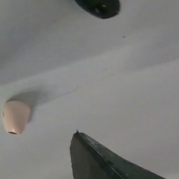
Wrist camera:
1. Compute the depth of the point at <78, 30> in camera coordinates.
A: 0.144 meters
B: 0.067 meters
A
2. What is the range offset of the point at <161, 113> behind the point at <174, 13>?
A: 0.041 meters
B: 0.077 meters
B
3. what is distance of the loose cream earbud seen at <15, 116> to the camera
A: 0.239 meters
B: 0.168 meters
B
4. Given 0.3 meters, is the point at <88, 117> nearer the camera than that?
A: No
B: Yes
B
5. Find the distance between the point at <10, 98> and the loose cream earbud seen at <15, 116>.
A: 0.010 meters
B: 0.021 meters
A
6. Give me the depth of the point at <102, 17>.
A: 0.067 meters
B: 0.121 meters
C: 0.021 meters
D: 0.038 meters
B
